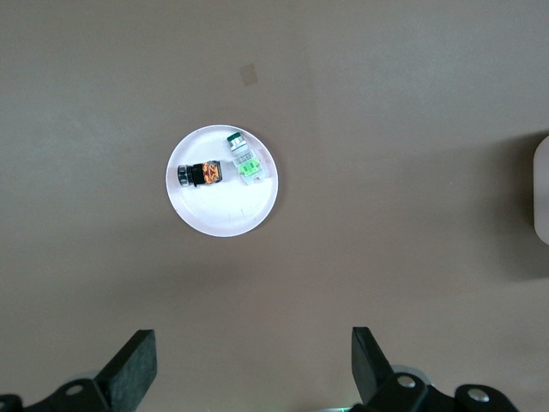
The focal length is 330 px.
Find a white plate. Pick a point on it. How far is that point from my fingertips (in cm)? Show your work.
Where the fingertips would meet: pixel (256, 335), depth ~ 16.4 cm
White plate: pixel (227, 208), depth ~ 57.0 cm
Ahead = object depth - fingertip depth = 57.0 - 16.4 = 40.6 cm
Right of the fingertips ~ -7.4 cm
Down from the fingertips ~ -6.5 cm
Distance = sqrt(ahead**2 + right**2 + down**2) = sqrt(40.6**2 + (-7.4)**2 + (-6.5)**2) = 41.8 cm
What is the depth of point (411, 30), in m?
0.511
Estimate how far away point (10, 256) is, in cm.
60.0
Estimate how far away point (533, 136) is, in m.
0.539
